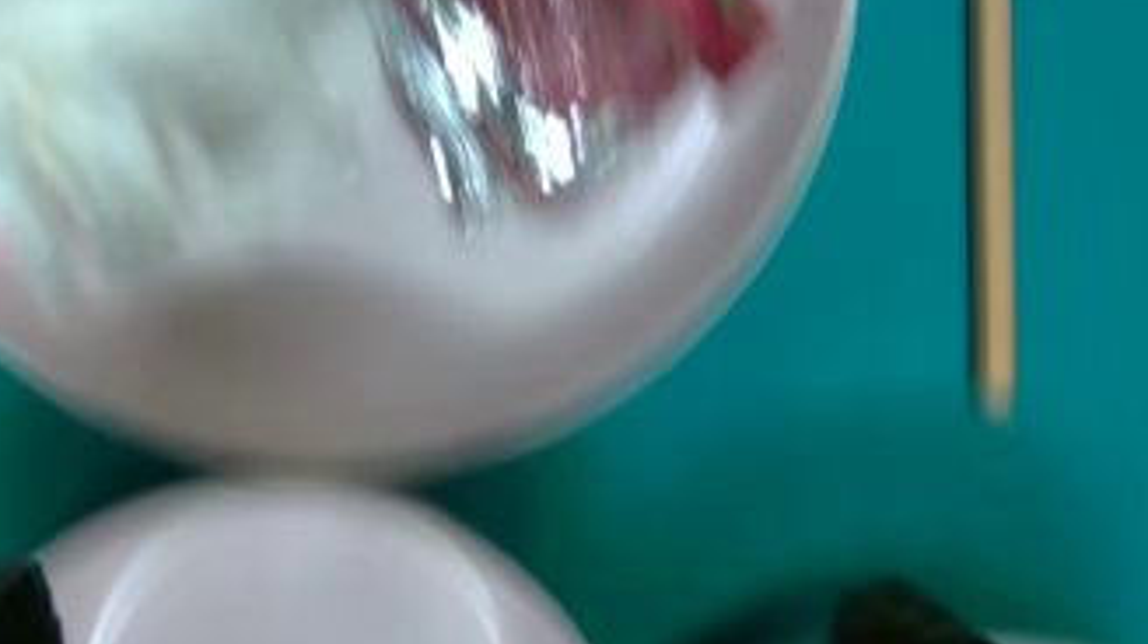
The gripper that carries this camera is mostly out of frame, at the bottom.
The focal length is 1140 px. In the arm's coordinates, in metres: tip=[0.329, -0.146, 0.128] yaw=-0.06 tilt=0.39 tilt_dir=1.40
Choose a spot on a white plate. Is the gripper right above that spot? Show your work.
White plate: at (404, 351)
Spot straight below the gripper: (418, 352)
Gap right in the image ≈ -0.002 m
Gap up in the image ≈ 0.000 m
Image right, in the arm's axes = (cos(yaw), sin(yaw)) = (cos(-0.06), sin(-0.06)) = (0.998, -0.060)
Image up, in the arm's axes = (-sin(yaw), cos(yaw)) = (0.060, 0.998)
Move = gap right * image right + gap up * image up = -0.002 * (0.998, -0.060) + 0.000 * (0.060, 0.998) = (-0.002, 0.000) m
Target = tip + move = (0.329, -0.146) + (-0.002, 0.000) = (0.327, -0.146) m
Length of the move = sqrt((-0.002)^2 + 0.000^2) = 0.002 m
Lined up (within 0.02 m)? 0.002 < 0.02, so yes
